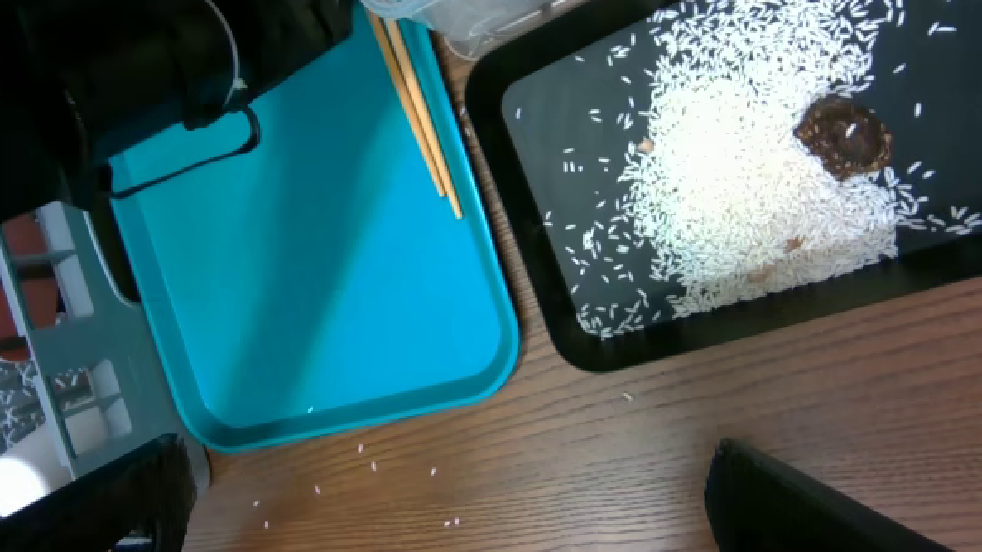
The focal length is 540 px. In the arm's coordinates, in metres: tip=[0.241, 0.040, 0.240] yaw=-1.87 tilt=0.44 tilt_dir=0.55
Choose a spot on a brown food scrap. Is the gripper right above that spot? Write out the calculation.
Brown food scrap: pixel (843, 135)
Going straight down, the gripper lands at: (585, 273)
Gap right in the picture ~ 0.119 m
Gap up in the picture ~ 0.078 m
Picture right, in the arm's axes = (cos(yaw), sin(yaw)) = (cos(-1.87), sin(-1.87)) = (-0.295, -0.956)
Picture up, in the arm's axes = (-sin(yaw), cos(yaw)) = (0.956, -0.295)
Move = gap right * picture right + gap up * picture up = 0.119 * (-0.295, -0.956) + 0.078 * (0.956, -0.295) = (0.039, -0.137) m
New position = tip + move = (0.241, 0.040) + (0.039, -0.137) = (0.280, -0.097) m
Distance to move = sqrt(0.039**2 + (-0.137)**2) = 0.142 m
Lined up (within 0.02 m)? 0.142 >= 0.02, so no
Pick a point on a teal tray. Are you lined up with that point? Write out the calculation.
Teal tray: pixel (328, 309)
Going straight down, the gripper lands at: (585, 273)
Gap right in the picture ~ -0.183 m
Gap up in the picture ~ -0.038 m
Picture right, in the arm's axes = (cos(yaw), sin(yaw)) = (cos(-1.87), sin(-1.87)) = (-0.295, -0.956)
Picture up, in the arm's axes = (-sin(yaw), cos(yaw)) = (0.956, -0.295)
Move = gap right * picture right + gap up * picture up = -0.183 * (-0.295, -0.956) + (-0.038) * (0.956, -0.295) = (0.018, 0.186) m
New position = tip + move = (0.241, 0.040) + (0.018, 0.186) = (0.259, 0.226) m
Distance to move = sqrt(0.018**2 + 0.186**2) = 0.187 m
Lined up (within 0.02 m)? 0.187 >= 0.02, so no
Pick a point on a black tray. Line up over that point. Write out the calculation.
Black tray: pixel (939, 261)
Going straight down, the gripper lands at: (585, 273)
Gap right in the picture ~ 0.167 m
Gap up in the picture ~ 0.018 m
Picture right, in the arm's axes = (cos(yaw), sin(yaw)) = (cos(-1.87), sin(-1.87)) = (-0.295, -0.956)
Picture up, in the arm's axes = (-sin(yaw), cos(yaw)) = (0.956, -0.295)
Move = gap right * picture right + gap up * picture up = 0.167 * (-0.295, -0.956) + 0.018 * (0.956, -0.295) = (-0.032, -0.165) m
New position = tip + move = (0.241, 0.040) + (-0.032, -0.165) = (0.209, -0.125) m
Distance to move = sqrt((-0.032)**2 + (-0.165)**2) = 0.168 m
Already lined up (within 0.02 m)? 0.168 >= 0.02, so no
